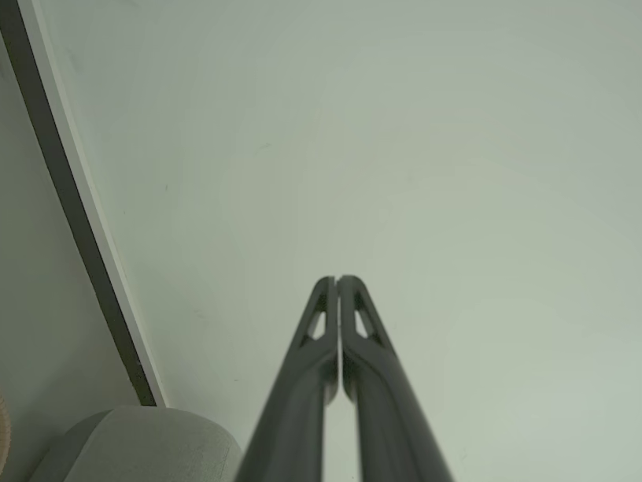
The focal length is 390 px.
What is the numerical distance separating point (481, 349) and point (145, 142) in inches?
30.62

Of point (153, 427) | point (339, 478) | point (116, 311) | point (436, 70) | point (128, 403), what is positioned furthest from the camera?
point (339, 478)

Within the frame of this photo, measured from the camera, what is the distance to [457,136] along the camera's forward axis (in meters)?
0.61

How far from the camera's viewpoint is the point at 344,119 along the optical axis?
0.61 metres

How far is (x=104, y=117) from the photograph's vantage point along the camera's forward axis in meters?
0.62

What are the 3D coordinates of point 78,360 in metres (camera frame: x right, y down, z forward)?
(-0.476, 0.234, 0.742)

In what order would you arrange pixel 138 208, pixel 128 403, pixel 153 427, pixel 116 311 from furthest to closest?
pixel 128 403
pixel 116 311
pixel 138 208
pixel 153 427

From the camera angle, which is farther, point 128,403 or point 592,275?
point 128,403

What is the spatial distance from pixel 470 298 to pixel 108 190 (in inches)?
28.00

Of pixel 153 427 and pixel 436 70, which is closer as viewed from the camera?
pixel 436 70

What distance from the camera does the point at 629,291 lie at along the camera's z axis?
2.370 ft

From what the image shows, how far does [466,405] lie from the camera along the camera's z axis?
2.989 ft

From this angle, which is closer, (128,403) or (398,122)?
(398,122)

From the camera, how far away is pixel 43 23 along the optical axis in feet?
1.83

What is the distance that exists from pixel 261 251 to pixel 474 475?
91.9 centimetres

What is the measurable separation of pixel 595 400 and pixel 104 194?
3.829 feet

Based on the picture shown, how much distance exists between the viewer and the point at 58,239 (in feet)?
2.28

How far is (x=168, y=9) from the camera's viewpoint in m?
0.55

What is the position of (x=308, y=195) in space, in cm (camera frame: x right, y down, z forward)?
(-2.2, -7.9, 67.2)

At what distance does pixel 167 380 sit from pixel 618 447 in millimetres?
1196

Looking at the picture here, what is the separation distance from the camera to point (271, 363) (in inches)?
34.44

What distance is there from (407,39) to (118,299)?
2.347ft

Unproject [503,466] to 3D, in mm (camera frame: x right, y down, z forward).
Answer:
(513, 635, 1026)
